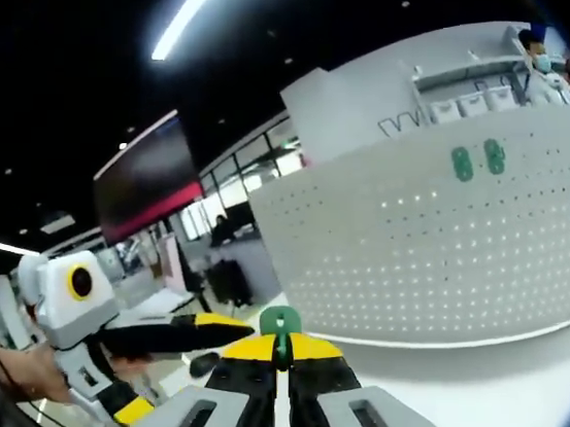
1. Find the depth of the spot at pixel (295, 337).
It's 0.096 m away.
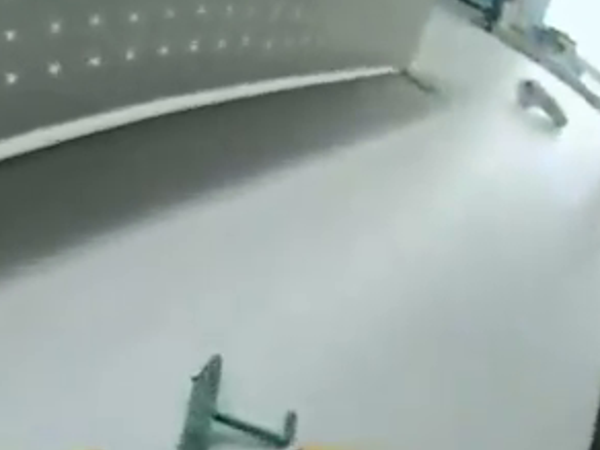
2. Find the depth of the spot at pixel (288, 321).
It's 0.196 m away.
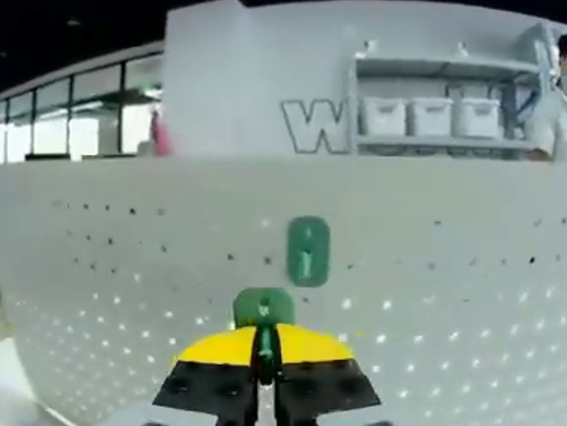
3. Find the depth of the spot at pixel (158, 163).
It's 0.205 m away.
